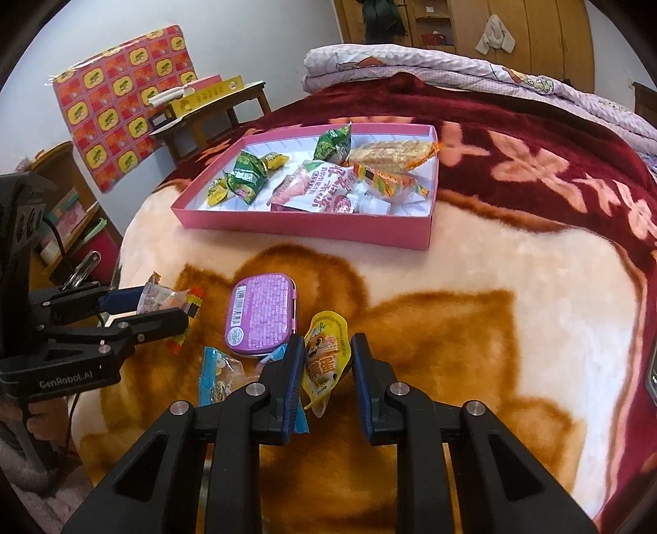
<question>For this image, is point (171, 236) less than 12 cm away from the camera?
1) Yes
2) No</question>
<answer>2)</answer>
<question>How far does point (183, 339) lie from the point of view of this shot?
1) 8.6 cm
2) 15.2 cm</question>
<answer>2)</answer>
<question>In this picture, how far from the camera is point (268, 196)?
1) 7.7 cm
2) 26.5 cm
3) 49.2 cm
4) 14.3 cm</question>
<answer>2)</answer>
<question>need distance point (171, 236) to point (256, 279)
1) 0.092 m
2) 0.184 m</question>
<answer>2)</answer>
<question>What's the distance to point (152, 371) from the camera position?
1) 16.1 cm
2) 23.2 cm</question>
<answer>1)</answer>
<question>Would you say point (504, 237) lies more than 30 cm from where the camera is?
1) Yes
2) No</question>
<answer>2)</answer>
